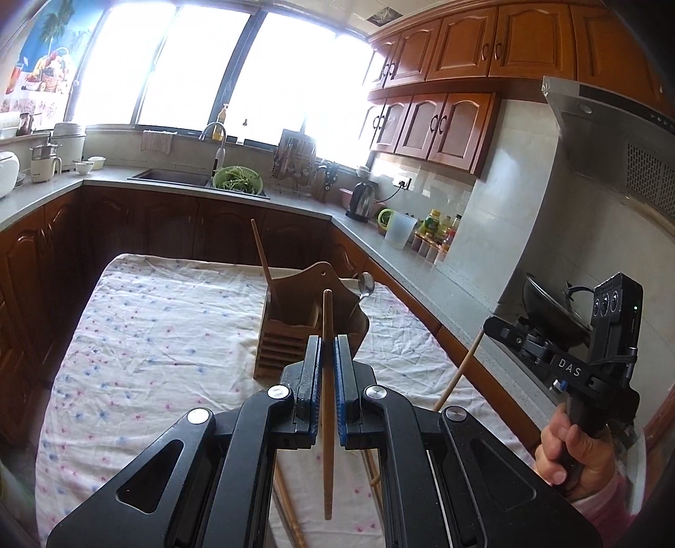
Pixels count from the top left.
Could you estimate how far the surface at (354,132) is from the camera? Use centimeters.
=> 183.4 cm
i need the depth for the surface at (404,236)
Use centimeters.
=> 121.5 cm
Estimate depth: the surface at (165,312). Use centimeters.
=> 42.2 cm
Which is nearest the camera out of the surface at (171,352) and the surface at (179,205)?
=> the surface at (171,352)
